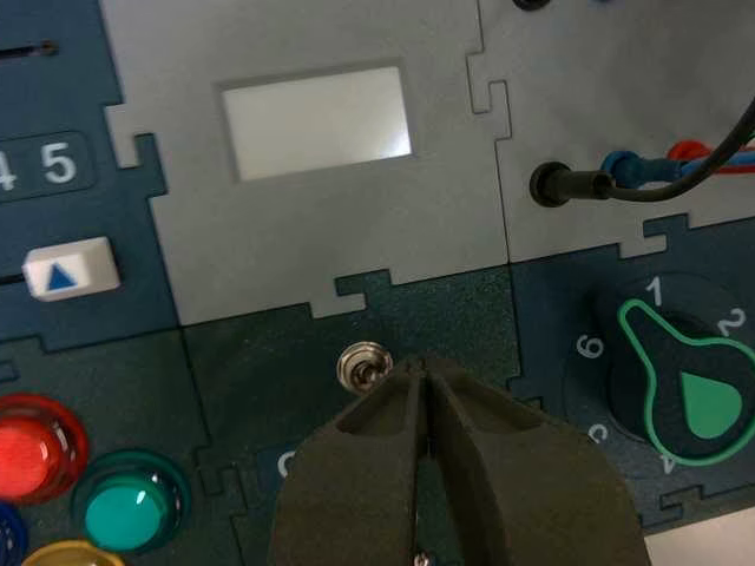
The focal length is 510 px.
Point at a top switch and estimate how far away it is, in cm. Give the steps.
Pixel: (67, 270)
Opposite edges: (65, 244), (75, 296)
Apparent span = sqrt((75 - 65)**2 + (296 - 244)**2) = 53 px
Real span ~ 1.3 cm
Distance from the camera = focal length * real span / apparent span = 510 * 1.3 / 53 = 12.5 cm
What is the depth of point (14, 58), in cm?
12.8
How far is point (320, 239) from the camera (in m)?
0.149
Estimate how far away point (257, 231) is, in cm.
14.5
